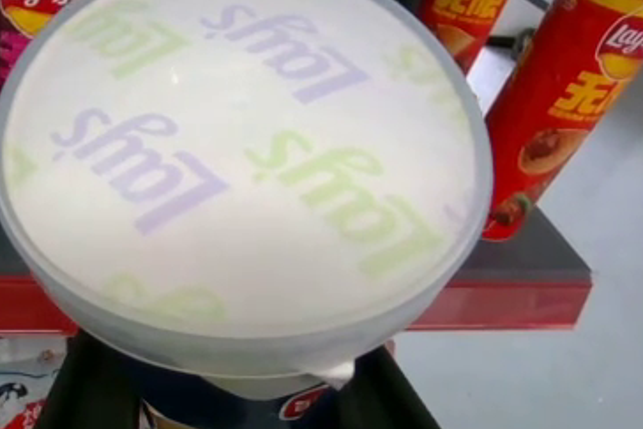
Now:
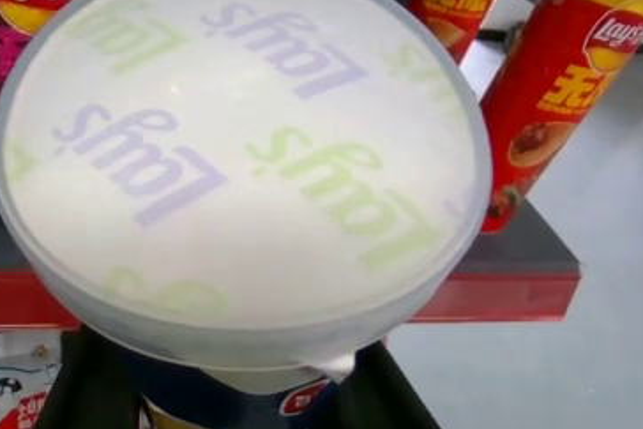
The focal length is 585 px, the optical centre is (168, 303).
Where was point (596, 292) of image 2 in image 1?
[607, 300]
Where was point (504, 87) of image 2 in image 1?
[514, 93]
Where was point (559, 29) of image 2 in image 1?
[570, 35]
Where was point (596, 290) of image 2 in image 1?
[607, 298]
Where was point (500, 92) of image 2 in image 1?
[511, 99]
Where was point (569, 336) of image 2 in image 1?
[579, 345]
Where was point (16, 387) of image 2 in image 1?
[22, 392]
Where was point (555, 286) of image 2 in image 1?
[565, 294]
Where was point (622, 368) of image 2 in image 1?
[632, 376]
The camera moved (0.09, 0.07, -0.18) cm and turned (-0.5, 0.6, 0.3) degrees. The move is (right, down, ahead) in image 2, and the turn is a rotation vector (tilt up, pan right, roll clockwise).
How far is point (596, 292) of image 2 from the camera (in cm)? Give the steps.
Same point in image 1: (607, 300)
Lens distortion: small
Without the rotation = (607, 300) rotated by (0.5, -0.6, -0.3) degrees = (598, 293)
Disparity in x = 598 - 596 = 2 px, too small to triangulate
Depth by eye ≈ 182.2 cm
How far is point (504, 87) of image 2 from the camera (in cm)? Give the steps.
Same point in image 1: (514, 93)
Lens distortion: small
Without the rotation = (514, 93) rotated by (0.5, -0.6, -0.3) degrees = (506, 87)
Disparity in x = 506 - 504 = 2 px, too small to triangulate
Depth by eye ≈ 39.1 cm
